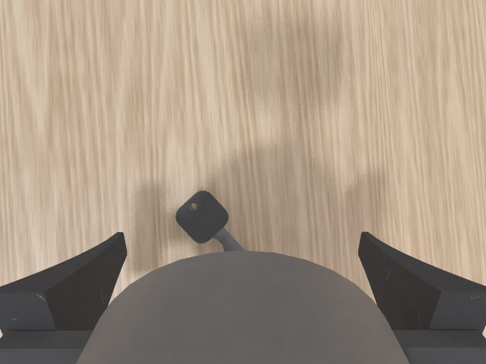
Q1. For the point at (430, 232) and the key at (206, 221), which is farther from the camera?
A1. the point at (430, 232)

Q2. Tell me: the point at (415, 204) or the point at (129, 114), which is nearer the camera?
A2. the point at (129, 114)

Q3. Would you say the point at (300, 55) sits under 0.086 meters away from the camera?
A3. no

Q4. From where this photo was taken, how far away is the point at (270, 215)?
A4. roughly 0.161 meters

Q5. Tell me how far into the scene the point at (207, 160) sits, measured from the camera.
A5. roughly 0.157 meters

Q6. distance the point at (300, 55) and the key at (206, 221)
A6. roughly 0.103 meters

Q7. How far is the point at (270, 215) away from the point at (207, 160)?
A7. roughly 0.043 meters

Q8. What's the depth of the point at (182, 13) in this frame?
A8. roughly 0.159 meters

